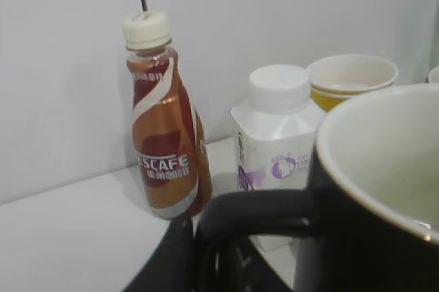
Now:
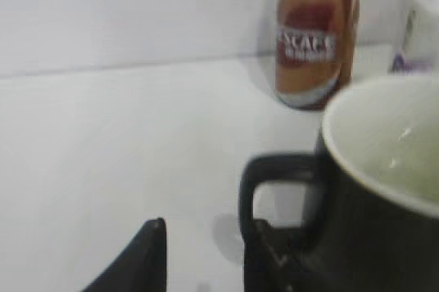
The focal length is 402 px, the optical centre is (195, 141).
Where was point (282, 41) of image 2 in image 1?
[142, 165]
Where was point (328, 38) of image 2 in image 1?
[180, 158]
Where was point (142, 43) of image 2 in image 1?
[7, 180]
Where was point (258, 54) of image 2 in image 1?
[128, 165]
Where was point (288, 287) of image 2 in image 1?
on the gripper
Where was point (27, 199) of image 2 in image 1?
out of view
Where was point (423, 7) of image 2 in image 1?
[245, 132]
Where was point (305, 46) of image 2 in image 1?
[162, 167]
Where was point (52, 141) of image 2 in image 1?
out of view
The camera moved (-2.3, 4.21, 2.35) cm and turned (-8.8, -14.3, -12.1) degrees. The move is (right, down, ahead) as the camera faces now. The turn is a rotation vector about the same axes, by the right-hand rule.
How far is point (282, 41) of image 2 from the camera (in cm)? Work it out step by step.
In image 1: (142, 165)
Lens distortion: small
Corrected for the turn = (142, 165) rotated by (8.8, 14.3, 12.1) degrees = (245, 102)
Disparity in y = 102 - 41 = 61 px
Pixels from centre = 102 - 141 = -39 px
Depth = (focal length * move down - pixels from centre * move ahead) / disparity = (402 * 4.21 - (-39) * 2.35) / 61 = (1692.42 - (-91.65)) / 61 = 1784.07 / 61 = 29.2 cm
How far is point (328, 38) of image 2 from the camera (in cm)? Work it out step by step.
In image 1: (180, 158)
Lens distortion: small
Corrected for the turn = (180, 158) rotated by (8.8, 14.3, 12.1) degrees = (285, 103)
Disparity in y = 103 - 38 = 65 px
Pixels from centre = 103 - 141 = -38 px
Depth = (focal length * move down - pixels from centre * move ahead) / disparity = (402 * 4.21 - (-38) * 2.35) / 65 = (1692.42 - (-89.3)) / 65 = 1781.72 / 65 = 27.4 cm
